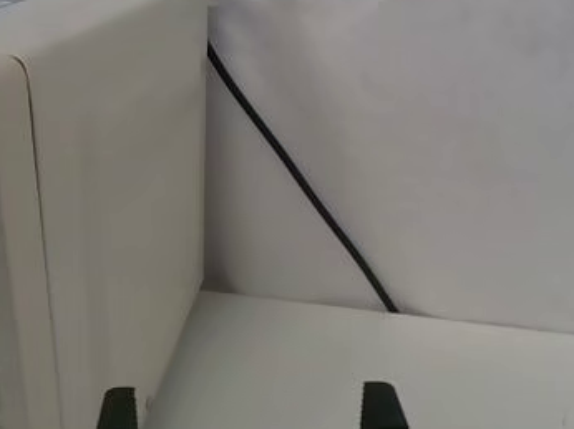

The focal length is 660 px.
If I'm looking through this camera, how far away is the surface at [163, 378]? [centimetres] 44
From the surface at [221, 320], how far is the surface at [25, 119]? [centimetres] 34
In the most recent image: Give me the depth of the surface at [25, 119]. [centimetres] 19
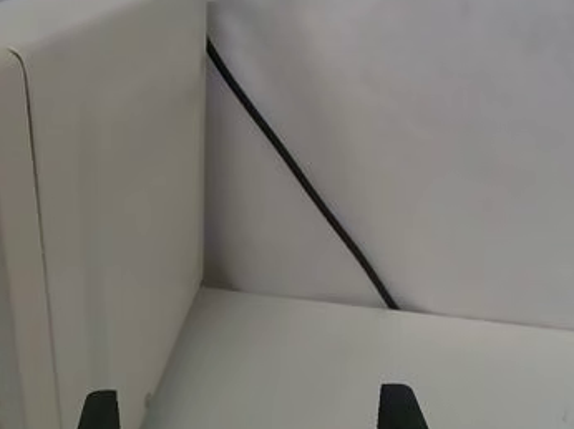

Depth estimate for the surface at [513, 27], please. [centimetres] 43
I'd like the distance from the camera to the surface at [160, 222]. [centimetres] 37
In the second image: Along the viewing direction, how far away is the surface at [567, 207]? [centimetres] 48
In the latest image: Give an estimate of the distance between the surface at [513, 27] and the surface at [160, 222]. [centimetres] 26
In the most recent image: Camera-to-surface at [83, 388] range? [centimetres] 27
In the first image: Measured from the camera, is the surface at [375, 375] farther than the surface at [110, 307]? Yes.
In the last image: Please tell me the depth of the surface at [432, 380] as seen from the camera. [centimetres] 46
